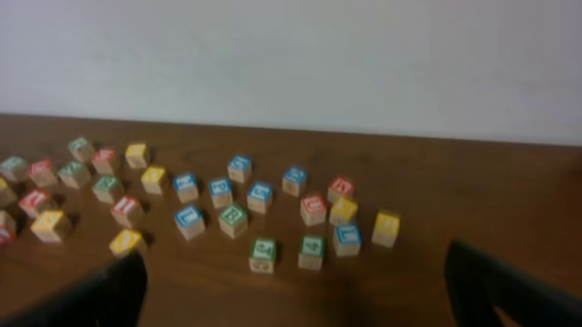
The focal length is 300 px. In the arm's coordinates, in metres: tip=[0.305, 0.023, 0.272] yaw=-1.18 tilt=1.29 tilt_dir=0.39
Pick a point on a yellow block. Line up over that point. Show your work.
Yellow block: at (386, 227)
Spot straight below the gripper: below the picture
Offset right in the picture ≈ 0.136 m
Offset up in the picture ≈ 0.204 m
Picture right, in the arm's axes = (cos(yaw), sin(yaw)) = (cos(-1.18), sin(-1.18)) = (0.381, -0.925)
Picture up, in the arm's axes = (-sin(yaw), cos(yaw)) = (0.925, 0.381)
Move = offset right × picture right + offset up × picture up = 0.136 × (0.381, -0.925) + 0.204 × (0.925, 0.381) = (0.241, -0.048) m
New position = tip + move = (0.305, 0.023) + (0.241, -0.048) = (0.546, -0.025) m
Length of the move = √(0.241² + (-0.048)²) = 0.246 m
Lined up before the move (within 0.02 m)? 0.246 ≥ 0.02, so no
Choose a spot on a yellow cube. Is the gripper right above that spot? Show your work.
Yellow cube: at (344, 208)
Spot straight below the gripper: below the picture
Offset right in the picture ≈ 0.081 m
Offset up in the picture ≈ 0.235 m
Picture right, in the arm's axes = (cos(yaw), sin(yaw)) = (cos(-1.18), sin(-1.18)) = (0.381, -0.925)
Picture up, in the arm's axes = (-sin(yaw), cos(yaw)) = (0.925, 0.381)
Move = offset right × picture right + offset up × picture up = 0.081 × (0.381, -0.925) + 0.235 × (0.925, 0.381) = (0.248, 0.015) m
New position = tip + move = (0.305, 0.023) + (0.248, 0.015) = (0.553, 0.038) m
Length of the move = √(0.248² + 0.015²) = 0.248 m
Lined up (within 0.02 m)? 0.248 ≥ 0.02, so no
